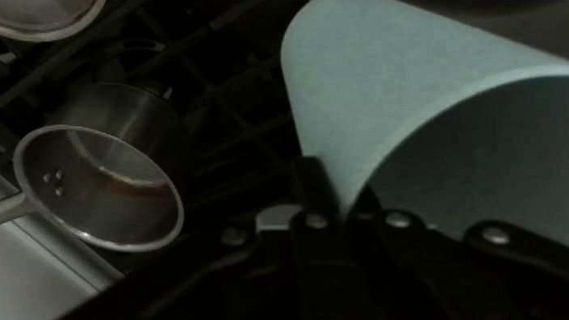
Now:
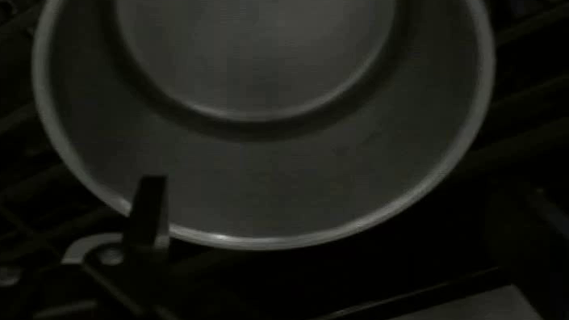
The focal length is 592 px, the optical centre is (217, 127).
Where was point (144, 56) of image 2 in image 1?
out of view
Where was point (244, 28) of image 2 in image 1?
out of view
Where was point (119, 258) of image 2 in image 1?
on the gripper
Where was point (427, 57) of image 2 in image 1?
out of view
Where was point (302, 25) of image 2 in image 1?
out of view
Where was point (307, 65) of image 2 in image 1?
out of view
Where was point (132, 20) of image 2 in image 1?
out of view
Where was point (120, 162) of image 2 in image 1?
hidden
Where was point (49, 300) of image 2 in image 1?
on the gripper
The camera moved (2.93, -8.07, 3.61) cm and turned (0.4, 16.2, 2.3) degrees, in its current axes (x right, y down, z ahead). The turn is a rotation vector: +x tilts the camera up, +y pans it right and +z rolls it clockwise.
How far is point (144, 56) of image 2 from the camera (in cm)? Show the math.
Match in image 1: out of view, so can't triangulate
Estimated depth ≈ 34.2 cm
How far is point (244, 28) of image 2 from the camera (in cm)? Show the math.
Match in image 1: out of view, so can't triangulate
Estimated depth ≈ 33.6 cm
